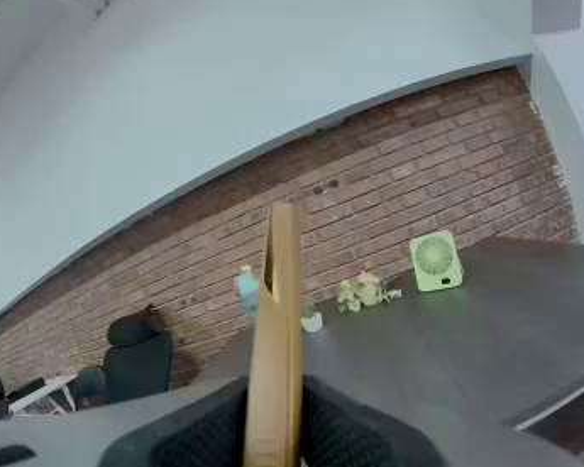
Give me the range from the camera to the point at column 141, row 339. Give it in centimeters. Leave out the unit. -> 103.1
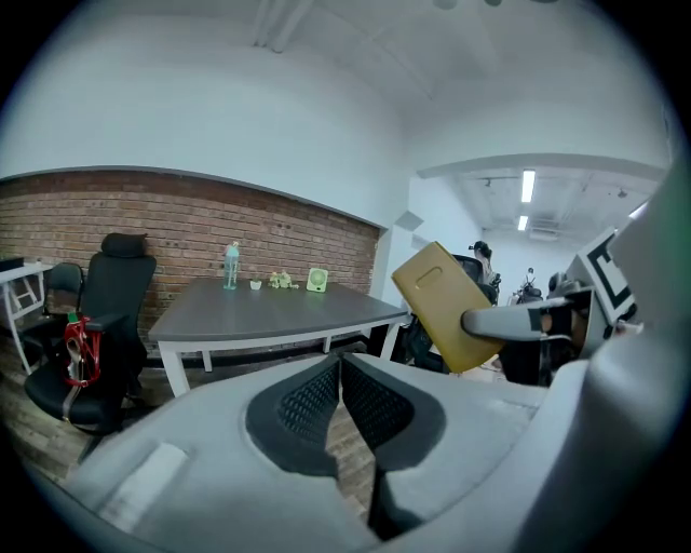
Give me the range from the camera to the calculator at pixel column 443, row 304. Give it in centimeters. Leave out the unit. -> 17.6
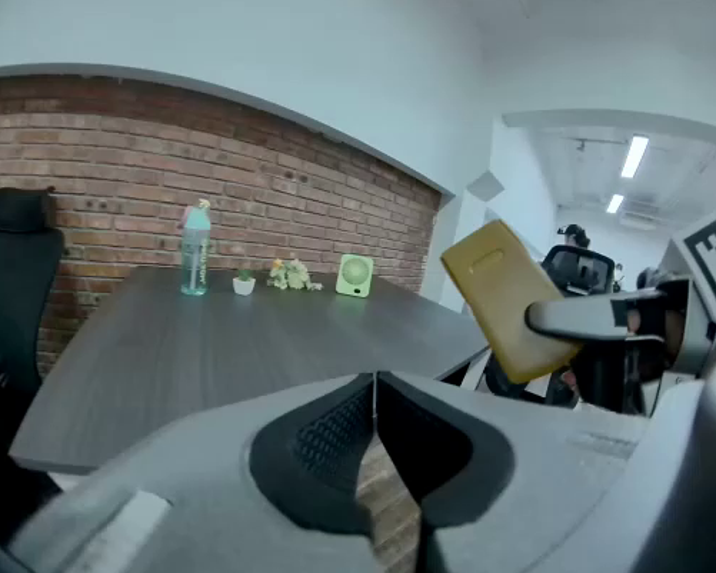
Give me the range from the camera to the point at column 436, row 216. Give it in centimeters. Leave out the unit. -> 153.8
